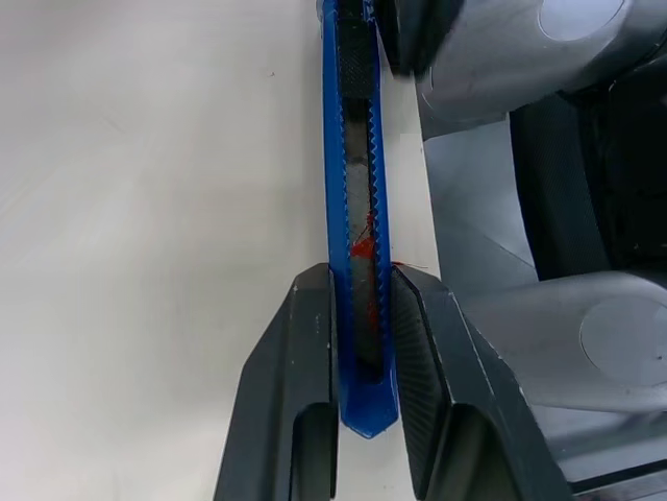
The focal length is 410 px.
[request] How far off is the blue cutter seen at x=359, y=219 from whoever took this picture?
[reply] Roughly 0.100 m.
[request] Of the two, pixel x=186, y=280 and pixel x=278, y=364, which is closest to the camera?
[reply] Pixel x=278, y=364.
